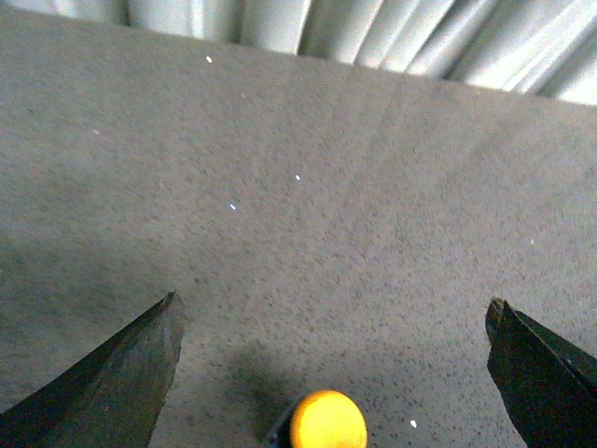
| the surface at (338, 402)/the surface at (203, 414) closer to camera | The surface at (338, 402) |
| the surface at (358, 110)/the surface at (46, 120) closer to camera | The surface at (46, 120) |
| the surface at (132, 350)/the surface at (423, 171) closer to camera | The surface at (132, 350) |
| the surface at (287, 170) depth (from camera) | 36 cm |
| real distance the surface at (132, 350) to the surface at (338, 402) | 13 cm |
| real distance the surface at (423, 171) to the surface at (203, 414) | 33 cm |
